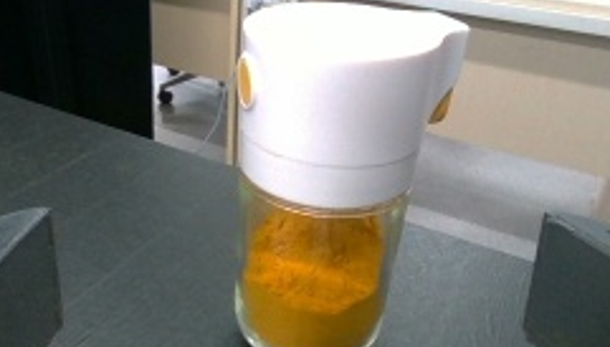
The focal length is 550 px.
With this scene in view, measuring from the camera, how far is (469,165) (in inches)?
84.20

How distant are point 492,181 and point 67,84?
1489mm

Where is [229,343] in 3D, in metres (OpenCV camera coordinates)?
(-0.032, 0.072, 0.229)

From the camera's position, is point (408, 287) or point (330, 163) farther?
point (408, 287)

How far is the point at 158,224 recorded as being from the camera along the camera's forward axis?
29.8 centimetres

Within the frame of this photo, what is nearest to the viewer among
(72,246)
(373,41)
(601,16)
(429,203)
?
(373,41)

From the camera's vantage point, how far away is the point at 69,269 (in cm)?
25.7

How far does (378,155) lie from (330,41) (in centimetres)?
3.7

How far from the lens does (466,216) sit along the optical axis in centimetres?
183.4

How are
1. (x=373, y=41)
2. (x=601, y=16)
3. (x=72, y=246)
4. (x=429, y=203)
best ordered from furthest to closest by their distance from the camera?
1. (x=429, y=203)
2. (x=601, y=16)
3. (x=72, y=246)
4. (x=373, y=41)

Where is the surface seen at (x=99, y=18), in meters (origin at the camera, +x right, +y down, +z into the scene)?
(-0.623, -0.469, 1.622)

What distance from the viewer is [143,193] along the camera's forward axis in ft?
1.062

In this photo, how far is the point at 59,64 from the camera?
1554 millimetres

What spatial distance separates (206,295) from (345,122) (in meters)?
0.128

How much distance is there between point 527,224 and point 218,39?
3.785ft

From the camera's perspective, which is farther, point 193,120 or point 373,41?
point 193,120

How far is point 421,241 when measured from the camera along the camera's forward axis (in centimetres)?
31.1

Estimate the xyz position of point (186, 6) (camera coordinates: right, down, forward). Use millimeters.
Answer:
(-397, -552, 1806)

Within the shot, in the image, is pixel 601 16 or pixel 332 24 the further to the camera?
pixel 601 16

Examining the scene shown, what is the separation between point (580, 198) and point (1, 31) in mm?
1902

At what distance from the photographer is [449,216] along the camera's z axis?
1824 mm

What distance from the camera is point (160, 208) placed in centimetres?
31.1

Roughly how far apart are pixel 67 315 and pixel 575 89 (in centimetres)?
141.9
